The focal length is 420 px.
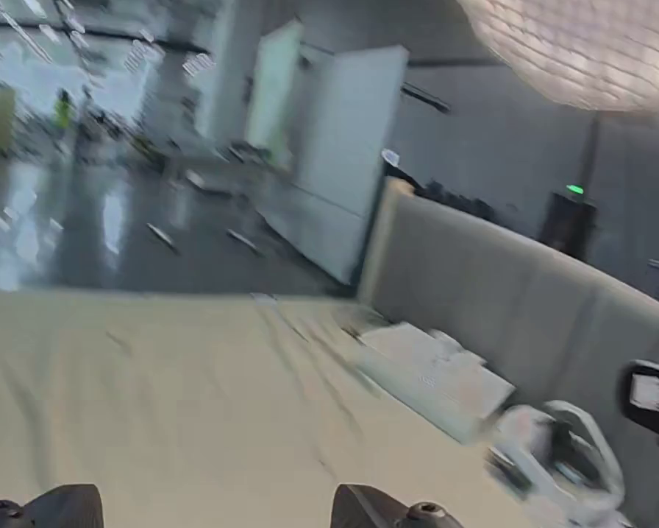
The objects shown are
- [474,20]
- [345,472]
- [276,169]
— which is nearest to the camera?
[345,472]

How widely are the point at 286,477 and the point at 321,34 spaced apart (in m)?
6.936

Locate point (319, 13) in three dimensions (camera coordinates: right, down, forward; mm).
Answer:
(49, -4028, 6079)

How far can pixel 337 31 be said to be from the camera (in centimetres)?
633.9

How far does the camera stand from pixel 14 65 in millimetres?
4708

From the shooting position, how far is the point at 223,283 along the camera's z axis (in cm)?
264.0

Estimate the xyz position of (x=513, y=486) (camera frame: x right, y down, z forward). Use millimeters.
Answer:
(334, 358, 616)

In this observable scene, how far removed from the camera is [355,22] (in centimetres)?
645.5

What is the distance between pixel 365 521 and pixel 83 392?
587 mm

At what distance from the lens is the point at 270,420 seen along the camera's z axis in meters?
0.611

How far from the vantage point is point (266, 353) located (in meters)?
0.826

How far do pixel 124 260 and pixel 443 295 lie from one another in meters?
2.276

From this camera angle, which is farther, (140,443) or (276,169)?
(276,169)

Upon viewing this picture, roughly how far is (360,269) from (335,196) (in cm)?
68.6

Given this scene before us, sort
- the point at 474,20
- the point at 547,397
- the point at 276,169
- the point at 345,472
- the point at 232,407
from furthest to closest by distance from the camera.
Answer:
the point at 276,169 → the point at 474,20 → the point at 547,397 → the point at 232,407 → the point at 345,472

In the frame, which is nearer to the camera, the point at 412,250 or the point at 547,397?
the point at 547,397

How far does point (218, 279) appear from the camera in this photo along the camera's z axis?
2680mm

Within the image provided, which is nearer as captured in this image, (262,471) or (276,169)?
(262,471)

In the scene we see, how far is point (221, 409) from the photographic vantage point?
599 mm

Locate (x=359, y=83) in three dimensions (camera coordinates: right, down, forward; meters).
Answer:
(0.291, -1.436, 3.204)

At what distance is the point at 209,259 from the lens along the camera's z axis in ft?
10.104

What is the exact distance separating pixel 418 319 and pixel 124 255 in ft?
7.548

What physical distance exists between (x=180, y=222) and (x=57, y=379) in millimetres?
3462
